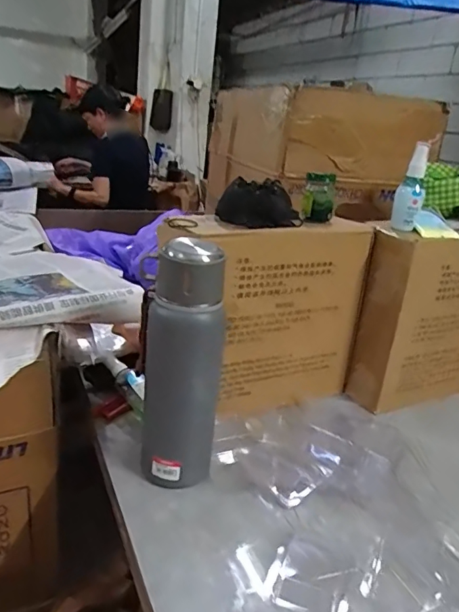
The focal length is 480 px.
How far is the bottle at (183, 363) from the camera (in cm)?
52.9
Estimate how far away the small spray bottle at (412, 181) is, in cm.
68.2
